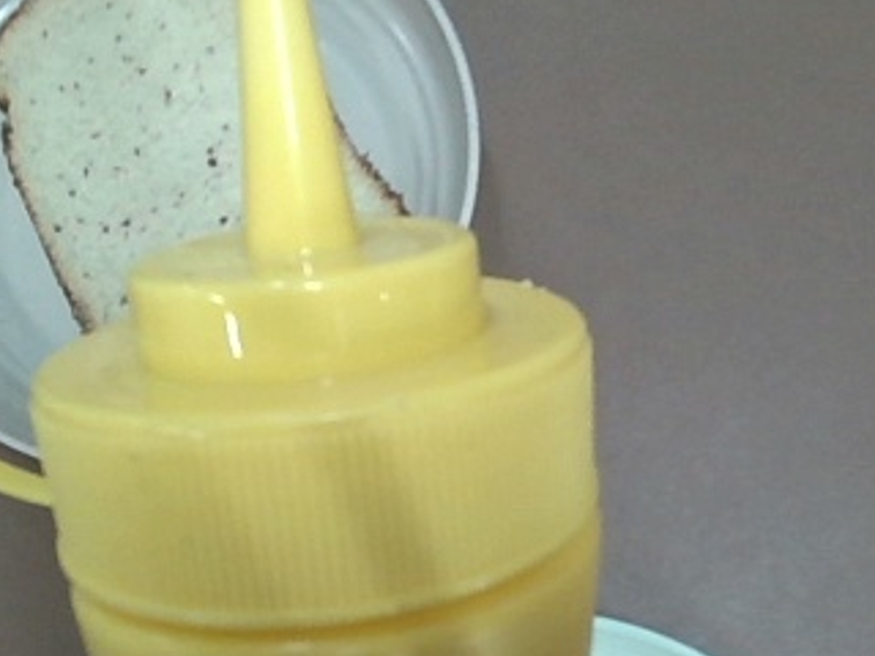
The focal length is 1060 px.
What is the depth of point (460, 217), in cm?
31.8
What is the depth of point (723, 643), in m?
0.324
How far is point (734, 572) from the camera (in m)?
0.327
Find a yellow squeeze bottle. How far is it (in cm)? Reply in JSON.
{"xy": [318, 460], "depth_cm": 9.2}
